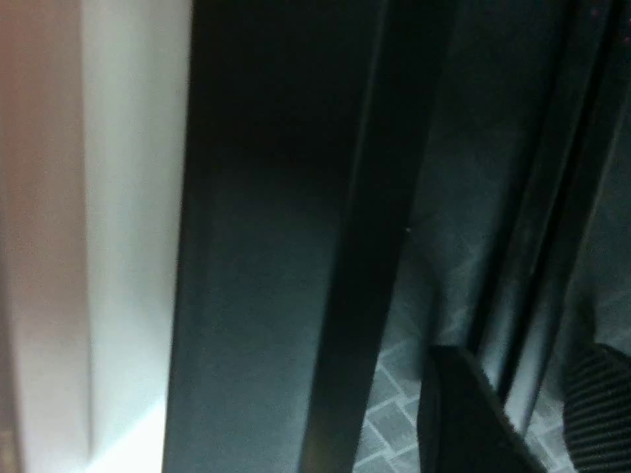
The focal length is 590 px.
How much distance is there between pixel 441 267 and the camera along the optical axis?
0.116m

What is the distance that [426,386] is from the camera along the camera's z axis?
4.33 inches

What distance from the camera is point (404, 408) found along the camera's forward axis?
0.128 m

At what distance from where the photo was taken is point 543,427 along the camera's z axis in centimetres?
12.6

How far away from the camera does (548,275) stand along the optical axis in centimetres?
11.4

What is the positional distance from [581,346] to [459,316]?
0.93 inches

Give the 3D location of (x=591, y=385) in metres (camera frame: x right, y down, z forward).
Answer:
(0.050, 0.027, 0.109)

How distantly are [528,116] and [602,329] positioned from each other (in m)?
0.045

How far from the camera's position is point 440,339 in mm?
122

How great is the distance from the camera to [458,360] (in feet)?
0.350

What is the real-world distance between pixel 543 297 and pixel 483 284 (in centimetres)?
1.1

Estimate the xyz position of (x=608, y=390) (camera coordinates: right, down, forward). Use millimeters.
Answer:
(51, 27, 106)

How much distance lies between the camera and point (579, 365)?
114mm

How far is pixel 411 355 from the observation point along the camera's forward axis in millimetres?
123

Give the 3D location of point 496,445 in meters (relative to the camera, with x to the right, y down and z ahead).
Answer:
(0.025, 0.029, 0.085)
